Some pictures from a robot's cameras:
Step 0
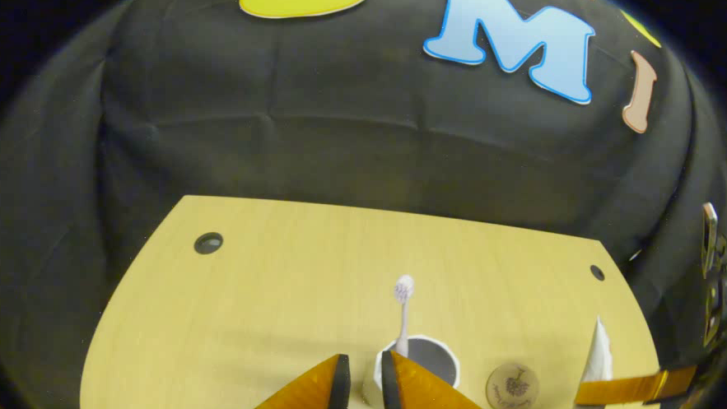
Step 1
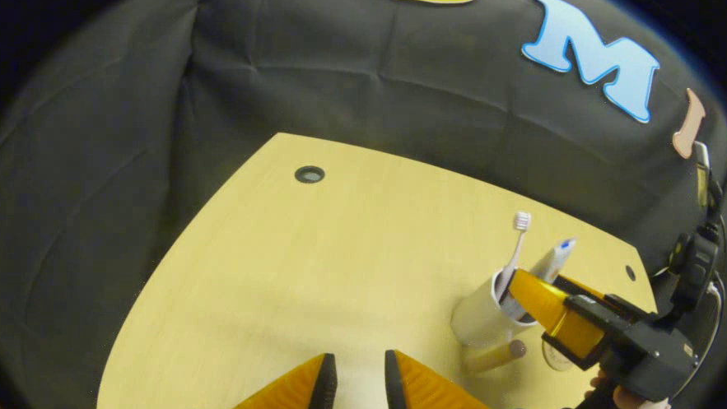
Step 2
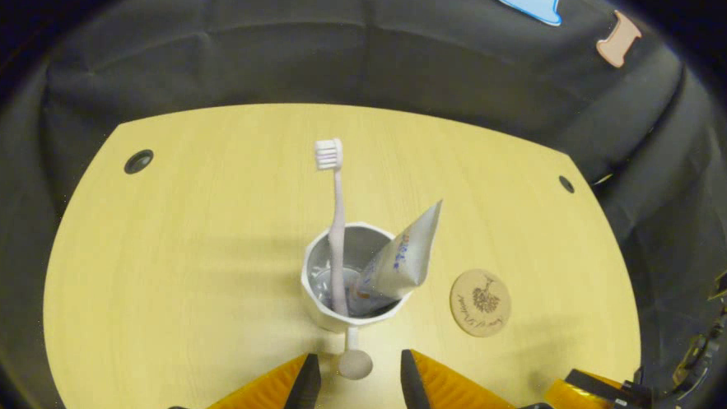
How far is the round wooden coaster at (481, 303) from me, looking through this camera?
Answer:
about 25.9 cm
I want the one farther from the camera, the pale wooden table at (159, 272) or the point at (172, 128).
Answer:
the point at (172, 128)
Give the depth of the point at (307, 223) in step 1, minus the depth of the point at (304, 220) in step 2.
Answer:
15.0 cm
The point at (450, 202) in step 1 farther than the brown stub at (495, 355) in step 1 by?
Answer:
about 29.3 cm
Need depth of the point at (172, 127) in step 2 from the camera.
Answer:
about 34.2 cm
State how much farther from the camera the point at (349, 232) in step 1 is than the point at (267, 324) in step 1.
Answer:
about 14.8 cm
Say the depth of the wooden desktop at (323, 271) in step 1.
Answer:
about 36.1 cm
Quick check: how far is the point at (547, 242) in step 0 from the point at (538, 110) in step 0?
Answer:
about 38.5 cm
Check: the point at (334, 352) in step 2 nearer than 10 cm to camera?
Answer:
no
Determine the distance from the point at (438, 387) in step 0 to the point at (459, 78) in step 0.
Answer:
about 58.5 cm
